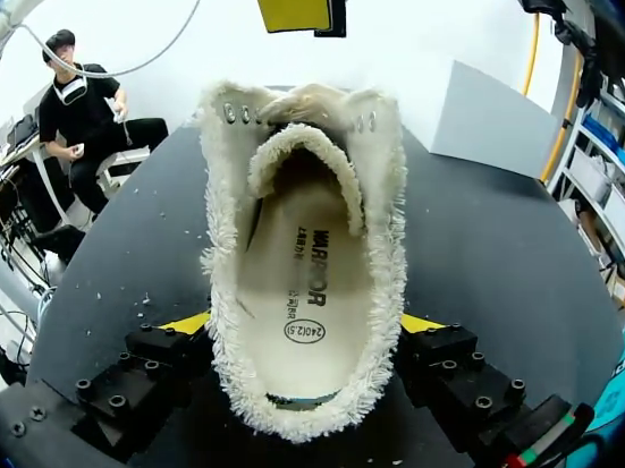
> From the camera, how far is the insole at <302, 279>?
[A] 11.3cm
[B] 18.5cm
[A] 11.3cm
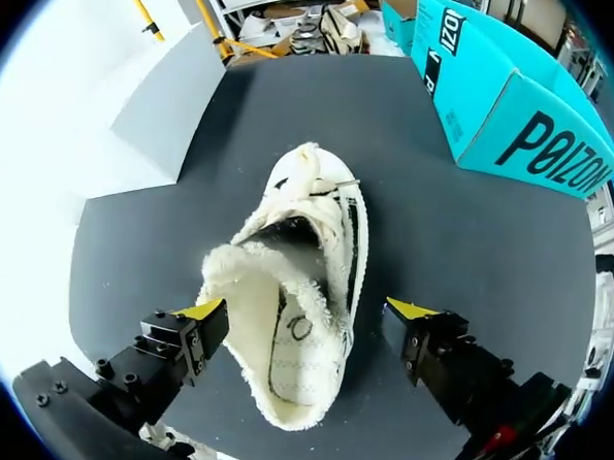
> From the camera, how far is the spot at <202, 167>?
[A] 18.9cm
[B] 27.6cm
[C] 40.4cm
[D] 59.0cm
[B] 27.6cm
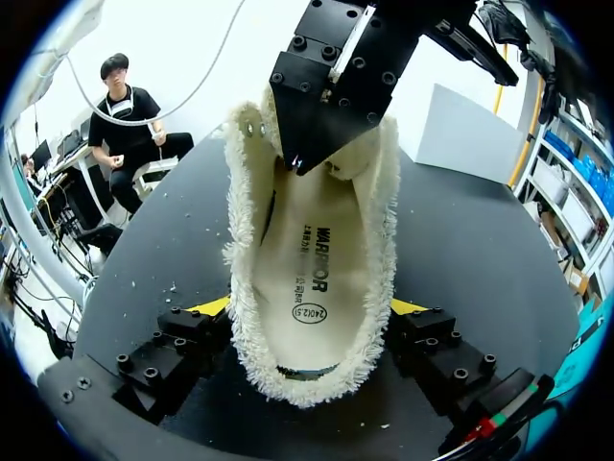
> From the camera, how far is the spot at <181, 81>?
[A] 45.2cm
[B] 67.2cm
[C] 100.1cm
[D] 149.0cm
[C] 100.1cm
